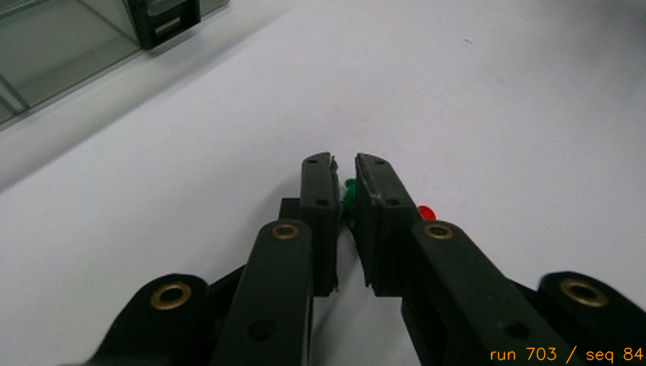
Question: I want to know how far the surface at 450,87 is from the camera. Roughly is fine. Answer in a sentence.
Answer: The surface at 450,87 sits about 6 inches away.

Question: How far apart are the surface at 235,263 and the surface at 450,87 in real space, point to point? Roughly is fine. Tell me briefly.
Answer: ~5 inches

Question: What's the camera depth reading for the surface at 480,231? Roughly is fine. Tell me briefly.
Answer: Looks like 5 inches.

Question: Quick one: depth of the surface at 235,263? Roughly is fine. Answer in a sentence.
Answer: I'd say 4 inches.

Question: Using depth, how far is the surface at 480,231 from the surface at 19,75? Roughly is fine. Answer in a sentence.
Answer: I'd say 6 inches.

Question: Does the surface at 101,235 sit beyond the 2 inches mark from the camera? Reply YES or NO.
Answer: YES

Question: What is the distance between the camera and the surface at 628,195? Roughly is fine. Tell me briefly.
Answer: Roughly 5 inches.

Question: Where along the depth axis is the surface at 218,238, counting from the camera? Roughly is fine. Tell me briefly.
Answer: Estimated at 4 inches.

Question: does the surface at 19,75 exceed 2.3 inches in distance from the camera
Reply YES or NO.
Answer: YES

